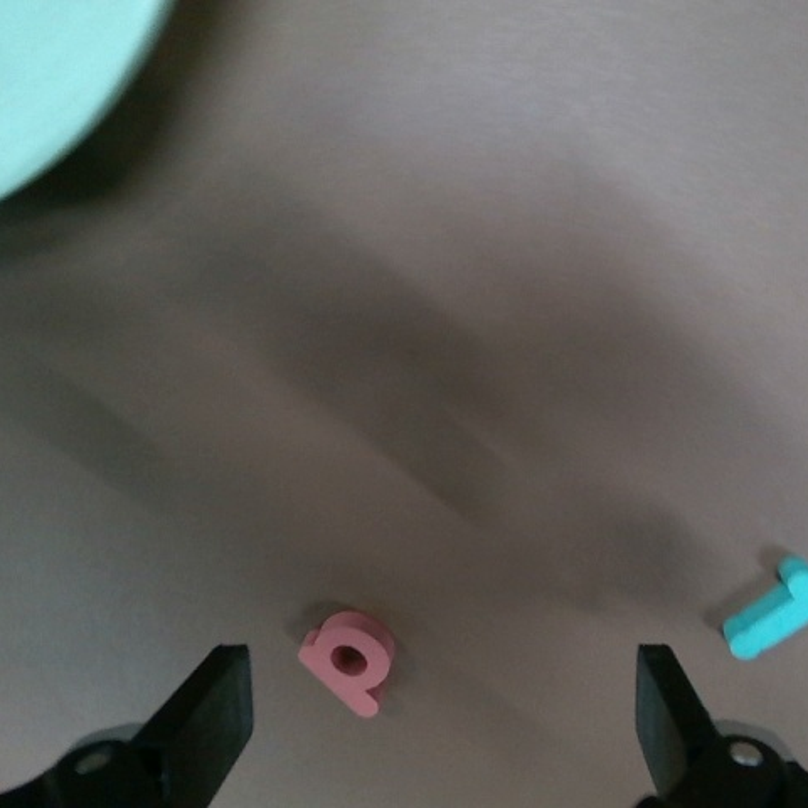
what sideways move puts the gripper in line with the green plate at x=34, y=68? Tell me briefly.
0.084 m to the left, more or less.

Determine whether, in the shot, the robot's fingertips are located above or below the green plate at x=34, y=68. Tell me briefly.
In the shot, the robot's fingertips are below the green plate at x=34, y=68.

